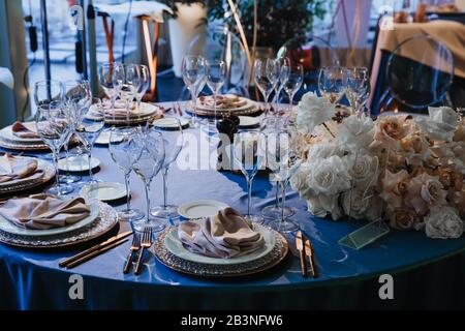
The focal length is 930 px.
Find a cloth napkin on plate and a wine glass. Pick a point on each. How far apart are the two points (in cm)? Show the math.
Cloth napkin on plate: pixel (220, 235), depth ≈ 220.8 cm
Wine glass: pixel (148, 172), depth ≈ 240.3 cm
Difference across the image ≈ 24.2 cm
Depth difference = 240.3 − 220.8 = 19.5 cm
Distance = √(difference across the image² + depth difference²) = √(24.2² + 19.5²) = 31.1 cm
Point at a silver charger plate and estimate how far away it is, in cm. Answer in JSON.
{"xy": [221, 269], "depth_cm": 213.6}
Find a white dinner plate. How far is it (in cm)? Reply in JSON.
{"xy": [197, 258], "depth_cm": 216.9}
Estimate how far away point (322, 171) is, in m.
2.387
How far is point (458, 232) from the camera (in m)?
2.363
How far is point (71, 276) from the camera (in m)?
2.135
